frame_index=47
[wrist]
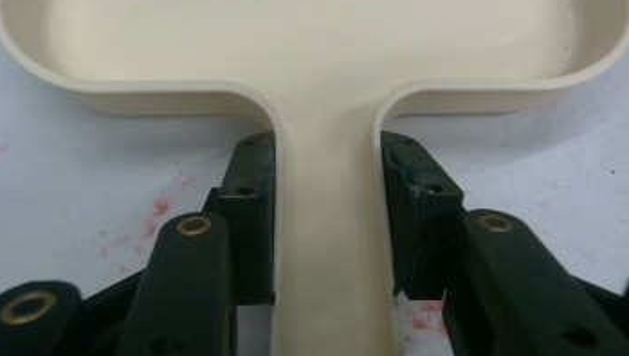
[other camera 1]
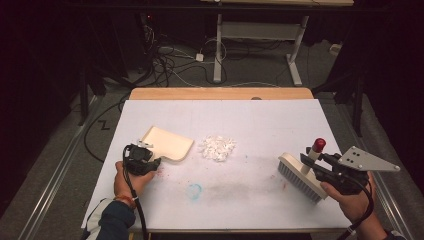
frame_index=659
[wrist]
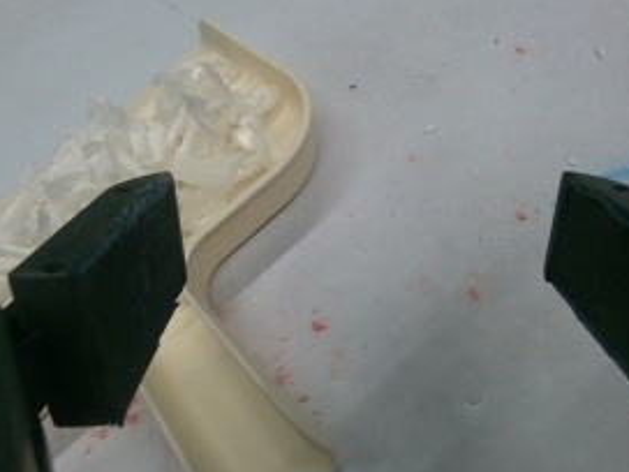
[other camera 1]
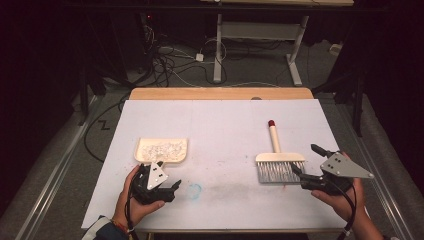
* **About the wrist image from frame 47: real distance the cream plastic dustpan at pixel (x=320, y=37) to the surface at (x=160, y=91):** 5.0 cm
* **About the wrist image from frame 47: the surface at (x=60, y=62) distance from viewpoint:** 10.7 cm
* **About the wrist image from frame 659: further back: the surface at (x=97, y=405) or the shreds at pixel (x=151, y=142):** The shreds at pixel (x=151, y=142)
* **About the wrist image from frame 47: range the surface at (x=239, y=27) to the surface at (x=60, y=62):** 5.0 cm
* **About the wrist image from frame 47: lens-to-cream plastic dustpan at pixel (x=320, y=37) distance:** 11.6 cm
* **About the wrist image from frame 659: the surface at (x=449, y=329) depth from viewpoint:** 13.8 cm
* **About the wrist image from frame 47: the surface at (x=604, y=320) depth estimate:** 5.0 cm
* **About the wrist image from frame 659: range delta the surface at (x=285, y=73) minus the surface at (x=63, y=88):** -7.0 cm
